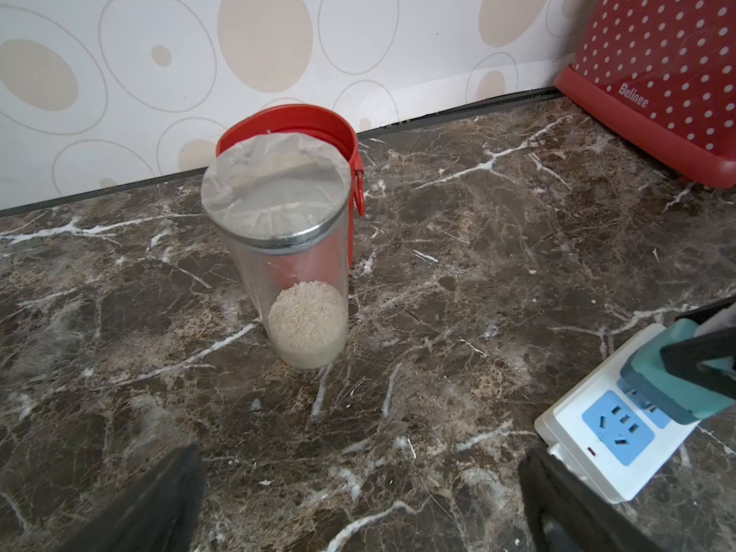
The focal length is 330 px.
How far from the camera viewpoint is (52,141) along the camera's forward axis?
342 millimetres

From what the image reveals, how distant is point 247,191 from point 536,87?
601 millimetres

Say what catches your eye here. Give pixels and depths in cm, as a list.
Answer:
- teal charger plug (672, 387): 19.5 cm

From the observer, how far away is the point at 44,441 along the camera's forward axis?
0.733ft

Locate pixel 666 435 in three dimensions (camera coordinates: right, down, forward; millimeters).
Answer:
(194, 97, 217)

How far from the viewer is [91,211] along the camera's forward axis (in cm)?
34.2

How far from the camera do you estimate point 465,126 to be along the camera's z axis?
45.4 cm

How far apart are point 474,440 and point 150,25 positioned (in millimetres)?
457

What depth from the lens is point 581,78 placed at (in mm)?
485

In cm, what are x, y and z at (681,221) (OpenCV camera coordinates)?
(34.6, -5.6, 37.1)

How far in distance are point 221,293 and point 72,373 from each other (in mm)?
123

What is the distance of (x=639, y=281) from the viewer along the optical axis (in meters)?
0.324

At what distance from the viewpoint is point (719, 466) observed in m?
0.238

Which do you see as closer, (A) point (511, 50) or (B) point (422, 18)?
(B) point (422, 18)

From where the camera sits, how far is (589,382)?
0.769 ft

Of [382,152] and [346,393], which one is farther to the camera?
[382,152]

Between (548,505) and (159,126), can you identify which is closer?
(548,505)

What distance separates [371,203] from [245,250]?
0.237 meters
